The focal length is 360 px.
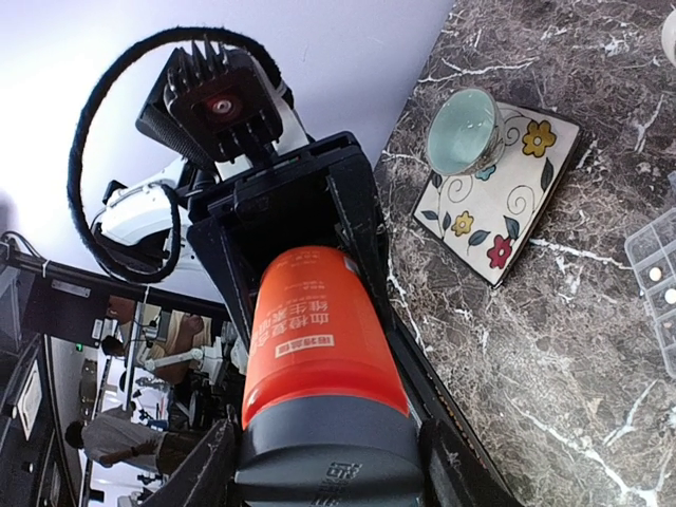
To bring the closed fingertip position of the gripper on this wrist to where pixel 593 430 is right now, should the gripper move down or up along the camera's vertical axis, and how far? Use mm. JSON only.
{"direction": "down", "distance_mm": 104}

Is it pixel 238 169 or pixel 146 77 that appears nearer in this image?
pixel 238 169

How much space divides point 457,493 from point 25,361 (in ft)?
17.901

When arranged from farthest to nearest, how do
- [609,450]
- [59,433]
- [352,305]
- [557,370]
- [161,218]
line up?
1. [59,433]
2. [161,218]
3. [557,370]
4. [609,450]
5. [352,305]

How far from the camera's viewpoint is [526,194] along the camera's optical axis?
0.362m

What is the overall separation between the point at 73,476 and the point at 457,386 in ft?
21.305

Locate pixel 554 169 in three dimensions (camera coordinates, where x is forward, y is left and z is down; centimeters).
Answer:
(32.6, -24.0, -9.0)

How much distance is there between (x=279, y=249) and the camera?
19.8 cm

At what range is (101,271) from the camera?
2.333ft

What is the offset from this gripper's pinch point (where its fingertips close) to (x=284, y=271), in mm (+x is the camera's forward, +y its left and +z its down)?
(57, 19, -45)

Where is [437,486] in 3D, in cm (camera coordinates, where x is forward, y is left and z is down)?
(7.3, -2.7, 5.7)

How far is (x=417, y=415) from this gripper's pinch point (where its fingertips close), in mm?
396

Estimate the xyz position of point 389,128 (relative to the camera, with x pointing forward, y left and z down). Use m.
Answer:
(0.727, -0.129, -0.266)

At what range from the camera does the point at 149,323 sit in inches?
37.39

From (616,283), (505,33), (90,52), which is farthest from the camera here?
(90,52)

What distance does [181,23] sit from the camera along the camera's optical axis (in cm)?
52.5

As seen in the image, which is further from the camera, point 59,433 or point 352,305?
point 59,433

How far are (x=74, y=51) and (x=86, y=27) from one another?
0.048 meters

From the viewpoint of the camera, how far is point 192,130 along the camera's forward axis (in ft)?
0.423

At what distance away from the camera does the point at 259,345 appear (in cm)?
11.6

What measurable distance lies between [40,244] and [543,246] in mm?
915

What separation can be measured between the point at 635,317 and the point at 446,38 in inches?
22.98

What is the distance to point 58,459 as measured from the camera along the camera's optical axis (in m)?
3.880

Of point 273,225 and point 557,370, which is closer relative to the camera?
point 273,225

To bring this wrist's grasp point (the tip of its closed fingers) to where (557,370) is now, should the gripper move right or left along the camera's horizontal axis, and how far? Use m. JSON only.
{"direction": "right", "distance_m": 0.220}

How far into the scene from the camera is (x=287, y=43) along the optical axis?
596mm

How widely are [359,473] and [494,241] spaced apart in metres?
0.373
